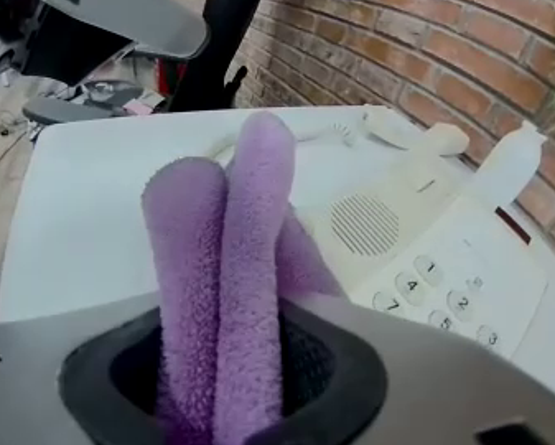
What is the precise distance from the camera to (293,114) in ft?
1.127

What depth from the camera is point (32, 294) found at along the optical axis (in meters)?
0.113

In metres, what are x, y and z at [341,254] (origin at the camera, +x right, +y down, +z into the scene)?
(0.038, 0.020, 0.154)

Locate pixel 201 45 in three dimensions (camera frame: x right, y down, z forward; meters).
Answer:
(-0.036, -0.088, 0.099)

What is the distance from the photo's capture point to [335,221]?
6.46 inches

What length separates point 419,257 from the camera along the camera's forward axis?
155 mm

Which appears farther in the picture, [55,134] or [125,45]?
[55,134]

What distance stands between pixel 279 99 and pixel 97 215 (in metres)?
0.761

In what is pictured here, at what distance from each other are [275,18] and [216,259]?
0.888m

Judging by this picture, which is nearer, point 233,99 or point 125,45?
point 125,45

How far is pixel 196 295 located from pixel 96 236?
130mm

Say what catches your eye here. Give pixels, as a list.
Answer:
- cloth (226, 236)
- phone (457, 252)

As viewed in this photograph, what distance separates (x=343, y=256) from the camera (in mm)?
153

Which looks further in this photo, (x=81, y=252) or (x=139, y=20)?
(x=81, y=252)

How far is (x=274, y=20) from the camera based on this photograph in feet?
2.170

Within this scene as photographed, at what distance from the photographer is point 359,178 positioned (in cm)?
27.8

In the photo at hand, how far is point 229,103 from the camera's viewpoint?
601 mm

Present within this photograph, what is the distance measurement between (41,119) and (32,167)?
37.2 centimetres
